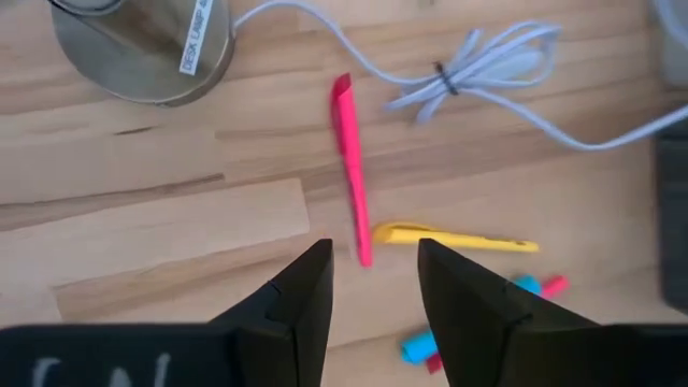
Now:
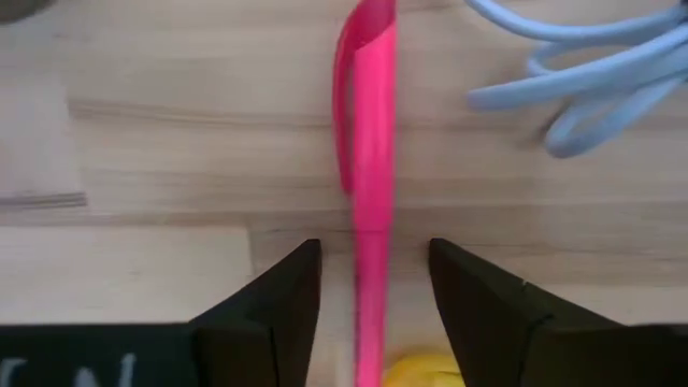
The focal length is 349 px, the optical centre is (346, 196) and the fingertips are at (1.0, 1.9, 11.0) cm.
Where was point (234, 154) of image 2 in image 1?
[291, 145]
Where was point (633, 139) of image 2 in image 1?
[445, 117]
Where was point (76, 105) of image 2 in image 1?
[219, 134]
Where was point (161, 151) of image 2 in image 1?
[258, 149]
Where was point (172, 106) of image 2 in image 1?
[263, 129]
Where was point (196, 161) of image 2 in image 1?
[274, 151]
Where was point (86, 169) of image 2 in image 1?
[224, 162]
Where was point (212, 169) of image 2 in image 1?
[282, 154]
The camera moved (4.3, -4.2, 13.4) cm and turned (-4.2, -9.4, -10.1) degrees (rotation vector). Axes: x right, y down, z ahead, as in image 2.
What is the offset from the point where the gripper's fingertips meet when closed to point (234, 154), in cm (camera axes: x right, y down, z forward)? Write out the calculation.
In image 1: (291, 145)
Lens distortion: small
Without the rotation = (291, 145) rotated by (4.2, 9.4, 10.1) degrees = (360, 115)
Parallax in x = 360 − 234 = 126 px
Pixels from centre = 360 − 346 = 14 px
Depth = (focal length × move right − pixels from centre × move ahead) / parallax = (349 × 4.3 − 14 × 13.4) / 126 = (1500.7 − 187.6) / 126 = 1313.1 / 126 = 10.4 cm
Right of the camera = (x − centre x) × depth / focal length = (234 − 346) × 10.4 / 349 = -3.3 cm
Down from the camera = (y − centre y) × depth / focal length = (154 − 196) × 10.4 / 349 = -1.3 cm
Offset = (right, down, depth) − fingertips = (-3.3, -1.3, 10.4) − (1.0, 1.9, 11.0) = (-4.3, -3.2, -0.6) cm
Between the fingers? no
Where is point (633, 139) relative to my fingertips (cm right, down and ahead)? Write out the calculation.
In image 1: (445, 117)
Lens distortion: small
Without the rotation = (445, 117) rotated by (4.2, 9.4, 10.1) degrees = (529, 109)
Parallax in x = 529 − 633 = -104 px
Pixels from centre = 529 − 346 = 183 px
Depth = (focal length × move right − pixels from centre × move ahead) / parallax = (349 × 4.3 − 183 × 13.4) / (-104) = (1500.7 − 2452.2) / (-104) = -951.5 / (-104) = 9.1 cm
Right of the camera = (x − centre x) × depth / focal length = (633 − 346) × 9.1 / 349 = 7.5 cm
Down from the camera = (y − centre y) × depth / focal length = (139 − 196) × 9.1 / 349 = -1.5 cm
Offset = (right, down, depth) − fingertips = (7.5, -1.5, 9.1) − (1.0, 1.9, 11.0) = (6.5, -3.4, -1.9) cm
Between the fingers? no
